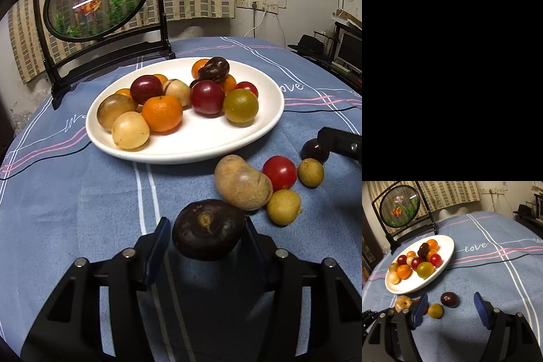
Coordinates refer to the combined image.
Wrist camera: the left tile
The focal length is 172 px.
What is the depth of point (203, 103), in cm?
17.3
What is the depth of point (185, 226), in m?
0.103
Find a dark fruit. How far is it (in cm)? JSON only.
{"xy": [209, 229], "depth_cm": 10.1}
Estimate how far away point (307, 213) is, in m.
0.122
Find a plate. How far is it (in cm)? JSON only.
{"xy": [271, 123], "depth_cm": 14.1}
